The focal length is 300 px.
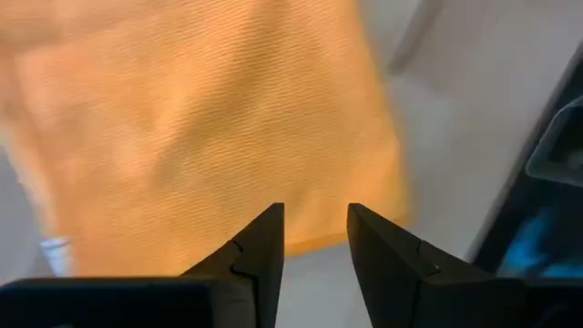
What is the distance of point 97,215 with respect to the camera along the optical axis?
16.2 cm

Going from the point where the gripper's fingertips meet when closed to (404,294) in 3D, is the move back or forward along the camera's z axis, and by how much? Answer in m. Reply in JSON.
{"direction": "back", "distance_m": 0.044}

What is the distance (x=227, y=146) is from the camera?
0.161 meters

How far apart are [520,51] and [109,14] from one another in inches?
8.79

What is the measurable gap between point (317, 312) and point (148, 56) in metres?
0.171

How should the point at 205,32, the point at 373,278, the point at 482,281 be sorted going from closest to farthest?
1. the point at 482,281
2. the point at 373,278
3. the point at 205,32

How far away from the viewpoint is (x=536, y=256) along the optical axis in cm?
17.1

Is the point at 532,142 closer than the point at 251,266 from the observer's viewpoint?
No

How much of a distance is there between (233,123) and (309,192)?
56mm

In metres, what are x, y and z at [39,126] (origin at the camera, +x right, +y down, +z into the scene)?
(-0.137, -0.022, 0.157)

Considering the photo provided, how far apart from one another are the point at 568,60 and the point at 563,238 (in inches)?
3.99

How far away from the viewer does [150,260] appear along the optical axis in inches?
6.47

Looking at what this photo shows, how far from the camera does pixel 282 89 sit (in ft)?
0.523

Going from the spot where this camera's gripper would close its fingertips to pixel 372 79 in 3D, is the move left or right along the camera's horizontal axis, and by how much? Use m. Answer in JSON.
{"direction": "right", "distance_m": 0.033}

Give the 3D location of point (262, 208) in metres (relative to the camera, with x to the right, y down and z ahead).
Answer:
(-0.017, 0.023, 0.164)

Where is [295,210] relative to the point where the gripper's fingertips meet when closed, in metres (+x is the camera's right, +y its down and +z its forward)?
(-0.009, 0.006, 0.054)

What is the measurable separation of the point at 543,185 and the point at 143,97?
0.229 metres

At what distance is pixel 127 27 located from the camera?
0.506ft

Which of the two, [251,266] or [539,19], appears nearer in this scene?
[251,266]

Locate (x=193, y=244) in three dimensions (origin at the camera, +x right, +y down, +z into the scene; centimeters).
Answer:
(-5.6, 4.4, 16.5)

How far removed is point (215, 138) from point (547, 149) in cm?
18.6

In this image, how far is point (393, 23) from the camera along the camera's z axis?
6.22 inches

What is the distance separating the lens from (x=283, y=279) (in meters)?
0.168

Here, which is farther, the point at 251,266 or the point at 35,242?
the point at 35,242

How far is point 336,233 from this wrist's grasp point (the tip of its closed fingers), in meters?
0.060

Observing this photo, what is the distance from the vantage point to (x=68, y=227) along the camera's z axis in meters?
0.161

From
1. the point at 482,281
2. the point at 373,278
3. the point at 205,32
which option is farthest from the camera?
the point at 205,32
